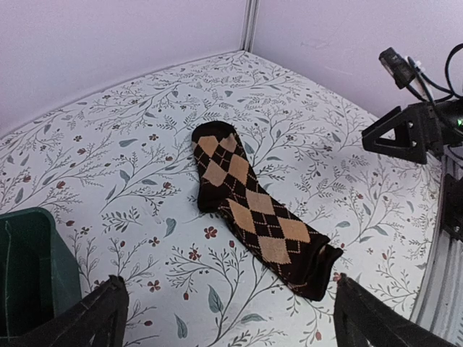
the sock seen at column 298, row 253 left-right relation to gripper: right
the green box seen at column 39, row 267 side-to-side offset (cm): left 22
end effector to the sock seen at column 298, row 253 axial (cm): 14
camera range to the green box seen at column 39, row 267 (cm): 22
